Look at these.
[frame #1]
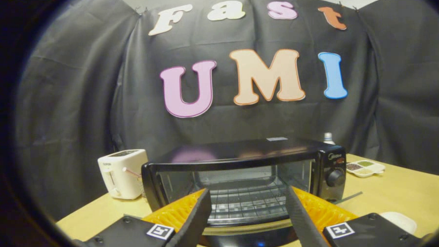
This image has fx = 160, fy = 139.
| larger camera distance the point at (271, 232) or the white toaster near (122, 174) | white toaster near (122, 174) |
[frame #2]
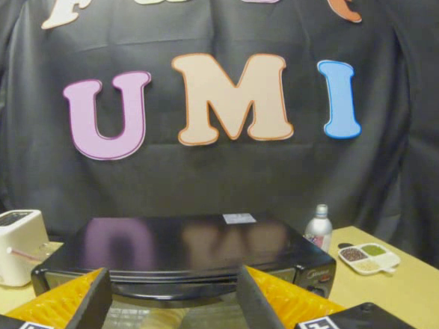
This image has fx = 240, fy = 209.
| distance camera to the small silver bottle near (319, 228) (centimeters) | 48.9 |
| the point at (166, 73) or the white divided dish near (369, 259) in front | white divided dish near (369, 259) |
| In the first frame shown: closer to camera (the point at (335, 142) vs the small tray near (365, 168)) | small tray near (365, 168) |
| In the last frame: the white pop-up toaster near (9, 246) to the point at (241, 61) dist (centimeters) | 86.1 |
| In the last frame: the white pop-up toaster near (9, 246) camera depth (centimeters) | 33.8 |
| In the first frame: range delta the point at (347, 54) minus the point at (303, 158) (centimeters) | 43.5 |
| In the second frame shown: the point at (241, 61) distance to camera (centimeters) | 72.9 |
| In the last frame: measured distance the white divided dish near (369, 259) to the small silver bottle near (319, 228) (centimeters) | 22.3 |
